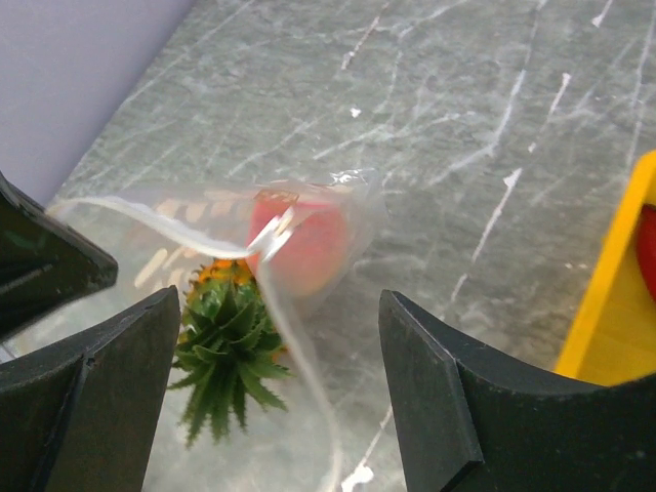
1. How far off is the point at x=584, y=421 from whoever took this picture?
About 2 inches
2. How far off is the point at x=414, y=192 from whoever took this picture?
About 17 inches
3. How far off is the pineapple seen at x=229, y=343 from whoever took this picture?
About 11 inches
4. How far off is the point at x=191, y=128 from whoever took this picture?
About 21 inches
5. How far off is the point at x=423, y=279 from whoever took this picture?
About 16 inches
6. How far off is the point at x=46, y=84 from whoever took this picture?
About 21 inches
